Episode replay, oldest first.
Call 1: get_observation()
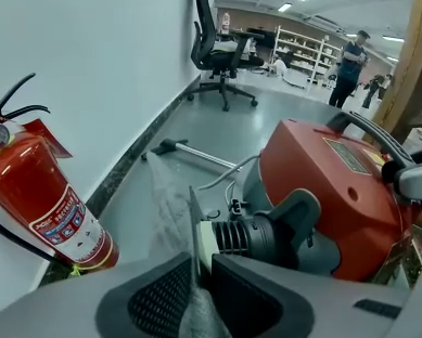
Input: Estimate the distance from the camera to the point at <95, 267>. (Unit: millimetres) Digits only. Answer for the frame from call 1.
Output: 327
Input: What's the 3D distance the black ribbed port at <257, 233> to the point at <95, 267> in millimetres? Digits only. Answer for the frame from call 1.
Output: 449
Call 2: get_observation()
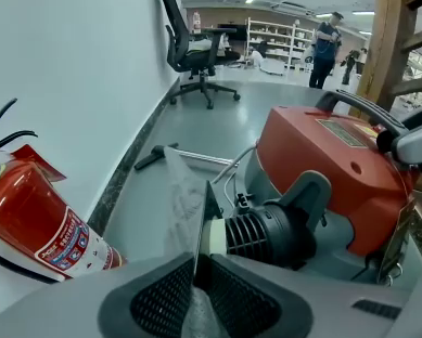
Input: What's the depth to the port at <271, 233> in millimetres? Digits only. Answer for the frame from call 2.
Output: 115
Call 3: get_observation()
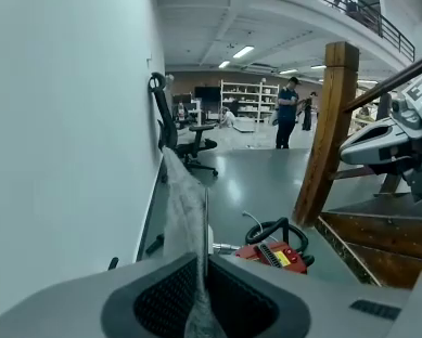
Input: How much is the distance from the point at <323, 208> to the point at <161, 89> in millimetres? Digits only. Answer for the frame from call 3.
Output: 1833
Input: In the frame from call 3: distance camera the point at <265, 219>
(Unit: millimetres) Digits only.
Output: 1328
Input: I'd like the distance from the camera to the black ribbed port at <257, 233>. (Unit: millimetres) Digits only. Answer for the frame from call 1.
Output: 120
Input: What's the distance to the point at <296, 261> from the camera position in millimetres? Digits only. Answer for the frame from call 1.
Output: 113
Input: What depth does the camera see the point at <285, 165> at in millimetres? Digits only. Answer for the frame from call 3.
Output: 2443
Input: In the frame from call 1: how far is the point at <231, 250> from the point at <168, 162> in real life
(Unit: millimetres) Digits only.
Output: 683
